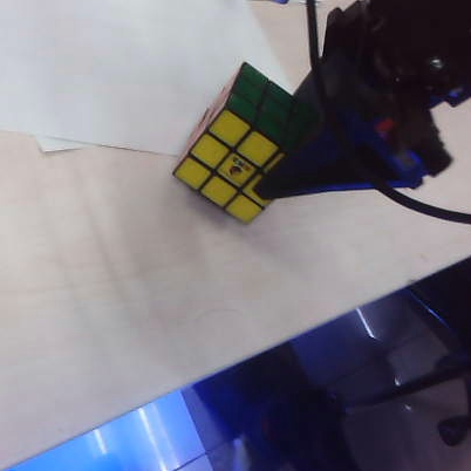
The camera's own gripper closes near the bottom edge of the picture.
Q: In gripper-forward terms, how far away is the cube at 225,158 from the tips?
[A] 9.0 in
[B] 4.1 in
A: A
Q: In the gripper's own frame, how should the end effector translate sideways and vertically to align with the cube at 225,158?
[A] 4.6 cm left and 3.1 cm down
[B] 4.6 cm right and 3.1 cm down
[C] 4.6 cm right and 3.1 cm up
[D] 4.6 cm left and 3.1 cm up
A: B
